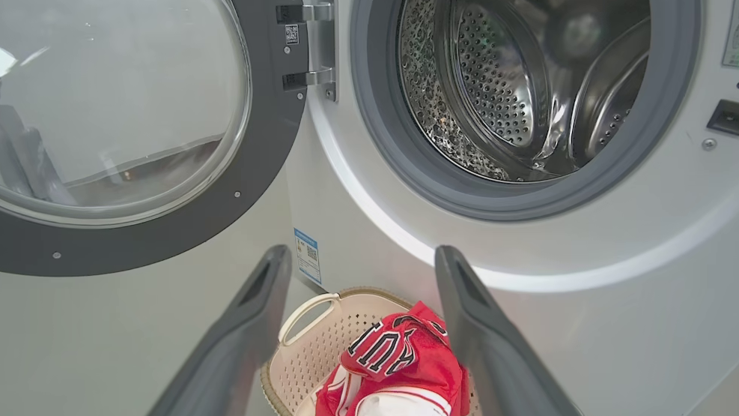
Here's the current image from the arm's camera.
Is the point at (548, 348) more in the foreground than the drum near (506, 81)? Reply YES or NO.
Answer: YES
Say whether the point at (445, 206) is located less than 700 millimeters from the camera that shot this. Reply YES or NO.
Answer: YES
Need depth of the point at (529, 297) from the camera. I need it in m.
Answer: Roughly 0.391 meters from the viewpoint.
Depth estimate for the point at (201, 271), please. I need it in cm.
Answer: The camera is 73.8 centimeters from the point at (201, 271).
